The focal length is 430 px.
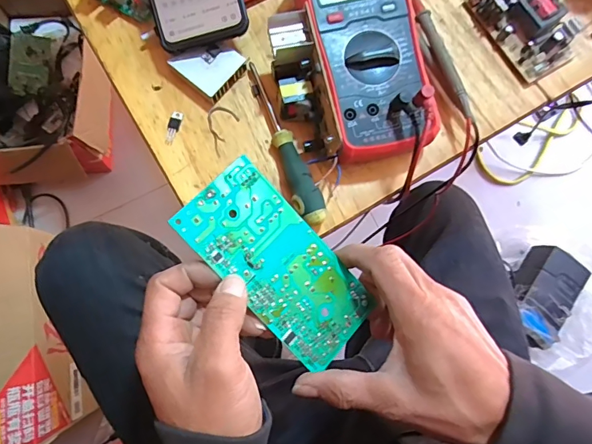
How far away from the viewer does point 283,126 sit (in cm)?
38.0

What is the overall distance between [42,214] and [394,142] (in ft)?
2.728

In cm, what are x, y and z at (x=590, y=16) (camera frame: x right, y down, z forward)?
(27.1, -19.0, 42.2)

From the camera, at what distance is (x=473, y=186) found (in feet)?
3.246

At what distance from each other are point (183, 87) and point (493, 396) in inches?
13.26

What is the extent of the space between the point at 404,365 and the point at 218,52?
0.290m

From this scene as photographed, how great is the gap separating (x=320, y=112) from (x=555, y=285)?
28.32 inches

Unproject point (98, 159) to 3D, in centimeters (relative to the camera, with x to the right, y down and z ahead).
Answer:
(-40.6, -12.7, 86.4)

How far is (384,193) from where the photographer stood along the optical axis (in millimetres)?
382

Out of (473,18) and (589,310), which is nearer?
(473,18)

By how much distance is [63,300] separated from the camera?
0.407 metres

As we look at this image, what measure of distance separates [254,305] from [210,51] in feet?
0.741

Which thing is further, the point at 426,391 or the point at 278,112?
the point at 278,112

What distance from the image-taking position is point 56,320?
41.1 centimetres

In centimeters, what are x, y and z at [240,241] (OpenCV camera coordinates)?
(-3.8, 1.3, 29.5)

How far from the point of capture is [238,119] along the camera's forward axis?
386 millimetres

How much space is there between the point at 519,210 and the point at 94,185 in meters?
0.907

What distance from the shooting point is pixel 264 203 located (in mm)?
305

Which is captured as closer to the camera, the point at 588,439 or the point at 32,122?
the point at 588,439

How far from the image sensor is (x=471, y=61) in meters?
0.409

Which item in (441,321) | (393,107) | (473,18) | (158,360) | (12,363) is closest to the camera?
(158,360)

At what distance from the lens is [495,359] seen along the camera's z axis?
287 mm

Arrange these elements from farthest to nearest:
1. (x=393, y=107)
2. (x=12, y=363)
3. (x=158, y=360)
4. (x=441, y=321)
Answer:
(x=12, y=363) → (x=393, y=107) → (x=441, y=321) → (x=158, y=360)
